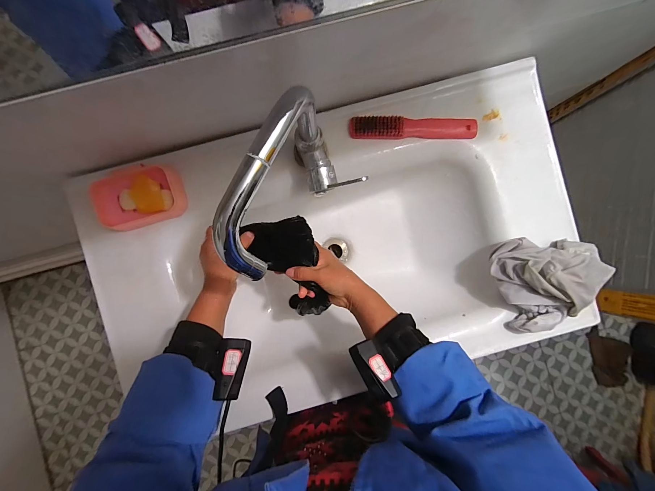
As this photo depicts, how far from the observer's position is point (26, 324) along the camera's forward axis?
3.843 ft

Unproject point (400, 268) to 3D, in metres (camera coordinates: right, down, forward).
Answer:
(0.160, 0.050, 0.605)

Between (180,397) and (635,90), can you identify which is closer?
(180,397)

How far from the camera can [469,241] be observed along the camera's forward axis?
51.2 centimetres

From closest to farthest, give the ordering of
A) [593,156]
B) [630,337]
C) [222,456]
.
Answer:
[222,456]
[593,156]
[630,337]

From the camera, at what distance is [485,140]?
470 millimetres

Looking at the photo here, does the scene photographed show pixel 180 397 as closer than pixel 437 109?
Yes

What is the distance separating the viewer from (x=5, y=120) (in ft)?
3.745

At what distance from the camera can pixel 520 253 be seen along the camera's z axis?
1.453 feet

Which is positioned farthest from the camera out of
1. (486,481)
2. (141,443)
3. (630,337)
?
(630,337)

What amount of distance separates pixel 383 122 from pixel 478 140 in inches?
6.62

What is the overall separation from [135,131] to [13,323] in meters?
1.338

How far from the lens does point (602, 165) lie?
0.693 meters

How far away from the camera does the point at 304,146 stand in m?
0.394

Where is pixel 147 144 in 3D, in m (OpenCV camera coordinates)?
(-0.280, -0.158, 0.431)

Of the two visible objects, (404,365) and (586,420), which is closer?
(404,365)

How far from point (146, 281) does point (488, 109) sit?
64.0cm

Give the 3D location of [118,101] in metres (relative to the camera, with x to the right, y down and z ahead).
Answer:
(-0.299, -0.206, 0.397)

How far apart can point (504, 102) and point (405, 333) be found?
1.375ft

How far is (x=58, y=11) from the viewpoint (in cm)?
32.3

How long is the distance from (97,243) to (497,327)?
0.679 meters

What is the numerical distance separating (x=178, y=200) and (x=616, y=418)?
73.55 inches

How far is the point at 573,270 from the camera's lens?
1.349 feet
